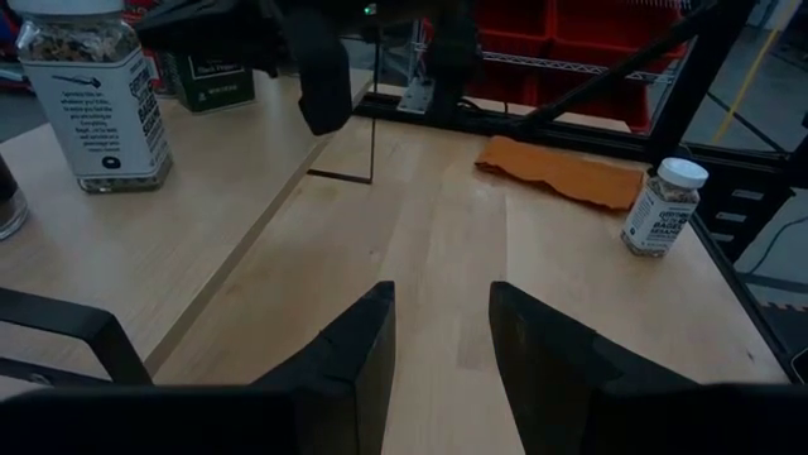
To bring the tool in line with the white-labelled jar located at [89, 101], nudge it left.
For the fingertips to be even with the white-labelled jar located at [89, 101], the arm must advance 10.8 centimeters.
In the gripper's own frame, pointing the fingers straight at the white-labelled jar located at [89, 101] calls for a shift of 16.5 centimeters to the left and 4.8 centimeters up.
